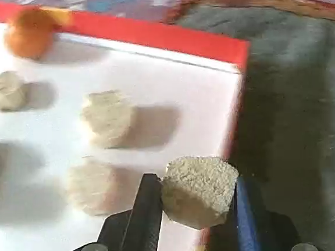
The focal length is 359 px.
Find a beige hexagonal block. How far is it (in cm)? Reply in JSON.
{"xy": [199, 191], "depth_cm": 11.7}
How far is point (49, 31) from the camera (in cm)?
23.1
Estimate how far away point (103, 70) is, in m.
0.231
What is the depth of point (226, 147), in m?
0.167
